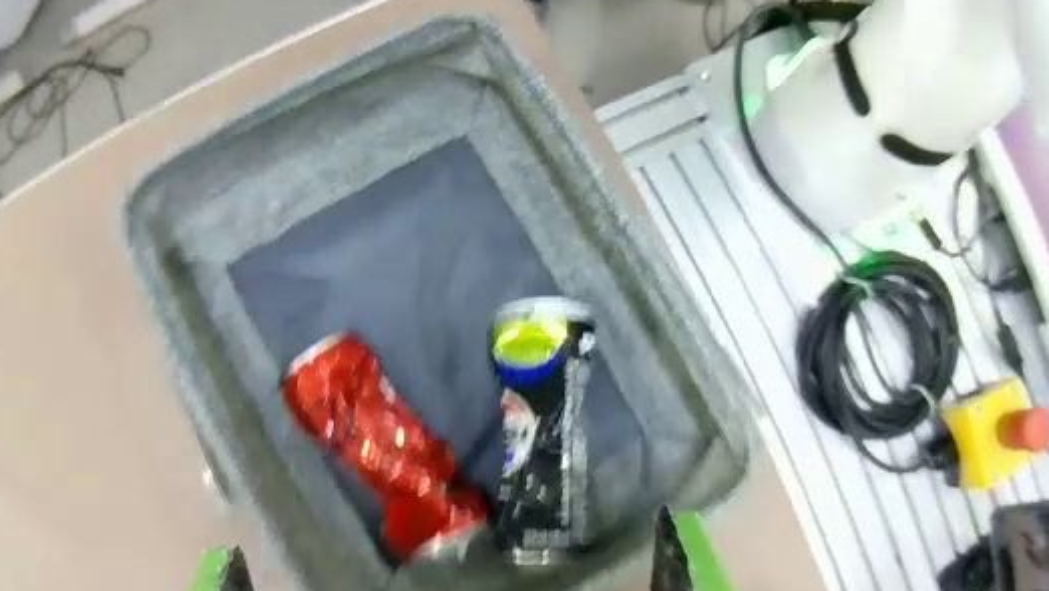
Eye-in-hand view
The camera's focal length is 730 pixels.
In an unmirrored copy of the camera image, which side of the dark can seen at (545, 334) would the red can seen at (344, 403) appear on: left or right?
left

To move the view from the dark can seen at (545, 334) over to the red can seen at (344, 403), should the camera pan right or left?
left

